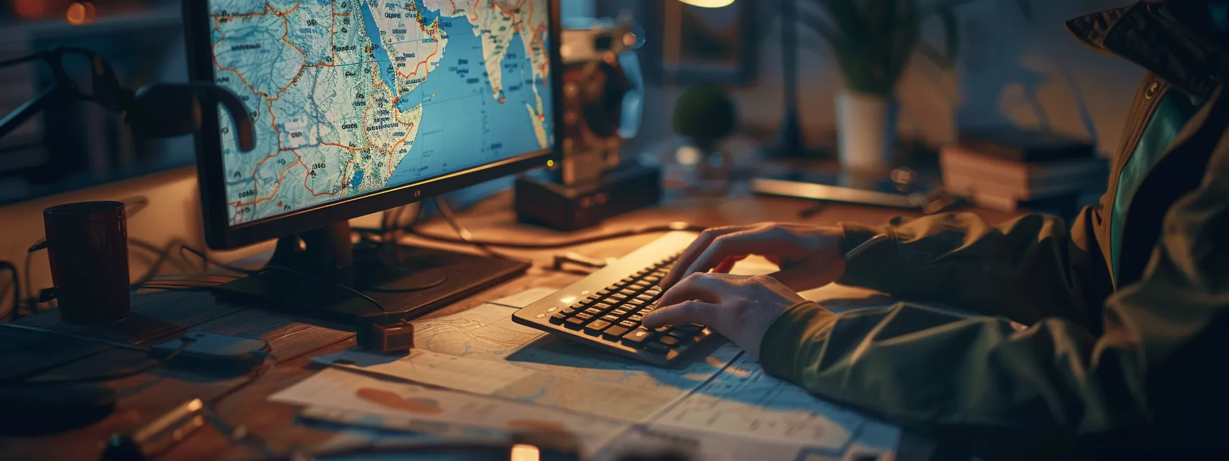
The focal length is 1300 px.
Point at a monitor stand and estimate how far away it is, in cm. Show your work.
Position in the image: (366, 273)
Endpoints: (214, 290), (529, 265)
Size in the image = √((529 - 214)² + (290 - 265)²) = 316 px
Real size ≈ 31.8 cm
Distance from the camera = focal length × real size / size in the image = 1300 × 31.8 / 316 = 130.8 cm
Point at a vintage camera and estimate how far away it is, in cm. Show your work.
Position in the image: (592, 132)
Endpoints: (578, 228), (612, 21)
Size in the image = √((612 - 578)² + (228 - 21)²) = 210 px
Real size ≈ 28.0 cm
Distance from the camera = focal length × real size / size in the image = 1300 × 28.0 / 210 = 173.3 cm
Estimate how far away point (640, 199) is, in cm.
174.2
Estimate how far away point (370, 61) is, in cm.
122.9
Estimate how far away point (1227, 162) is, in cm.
98.0
